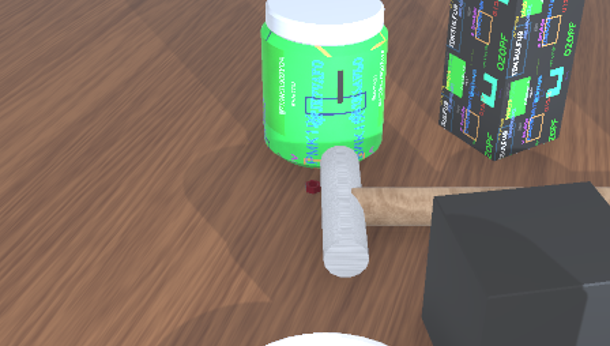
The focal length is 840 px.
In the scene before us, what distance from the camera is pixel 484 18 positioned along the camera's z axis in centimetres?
57.8

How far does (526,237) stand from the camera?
0.392 metres

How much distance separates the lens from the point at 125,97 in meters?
0.695

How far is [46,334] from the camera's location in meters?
0.460

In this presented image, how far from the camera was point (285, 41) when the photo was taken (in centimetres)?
56.0

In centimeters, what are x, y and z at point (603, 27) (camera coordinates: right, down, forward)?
(30.3, -14.7, 83.3)

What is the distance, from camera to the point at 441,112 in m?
0.649

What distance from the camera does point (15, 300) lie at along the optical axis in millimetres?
484

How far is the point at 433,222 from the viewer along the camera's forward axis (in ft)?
1.401

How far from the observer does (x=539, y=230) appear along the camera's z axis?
0.396 meters
